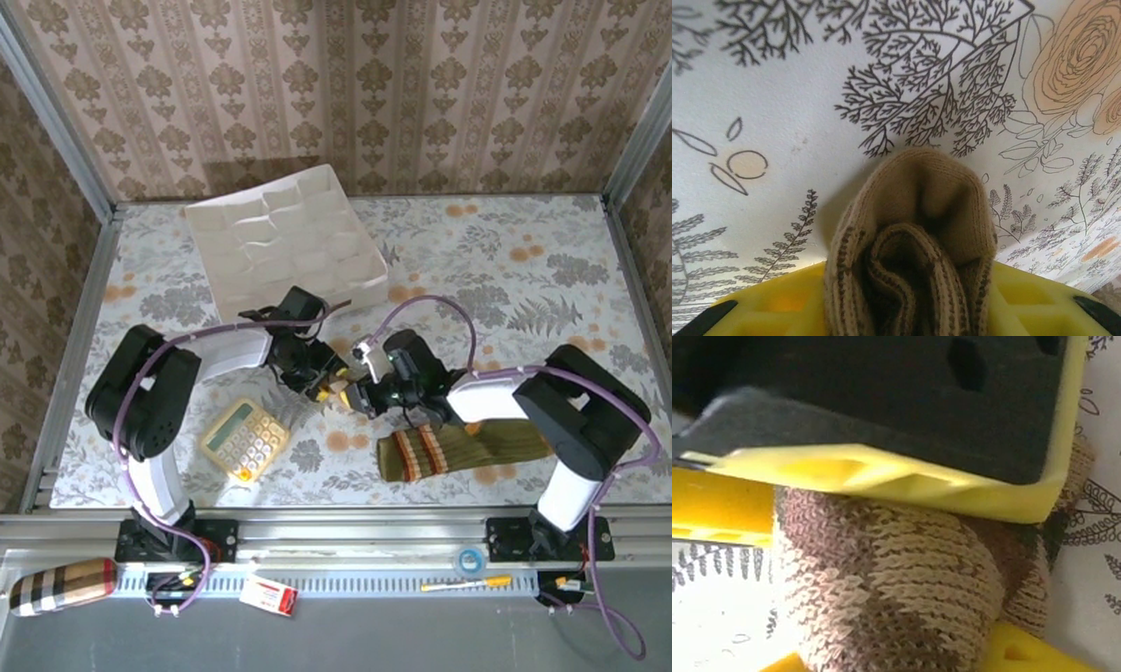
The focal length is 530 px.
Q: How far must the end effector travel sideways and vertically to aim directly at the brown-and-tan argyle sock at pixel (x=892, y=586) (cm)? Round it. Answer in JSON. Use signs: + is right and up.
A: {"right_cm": 0, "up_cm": 3}
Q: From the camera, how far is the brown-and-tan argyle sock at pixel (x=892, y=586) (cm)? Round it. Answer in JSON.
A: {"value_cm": 7}
